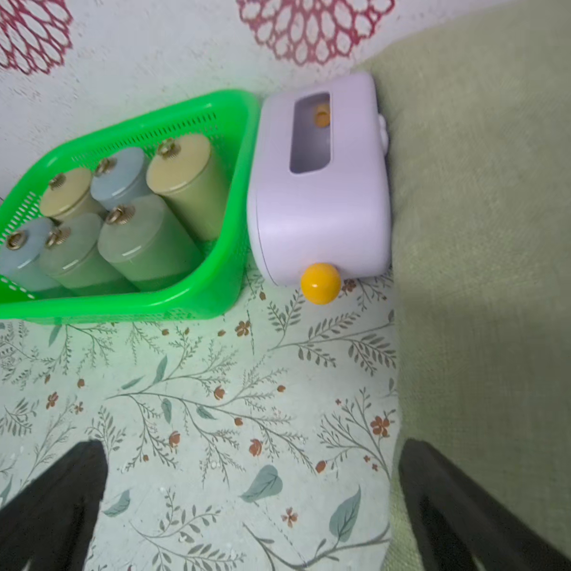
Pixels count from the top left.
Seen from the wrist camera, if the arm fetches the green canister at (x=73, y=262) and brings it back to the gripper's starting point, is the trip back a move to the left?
no
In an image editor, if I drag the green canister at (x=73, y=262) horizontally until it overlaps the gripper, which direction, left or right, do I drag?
right
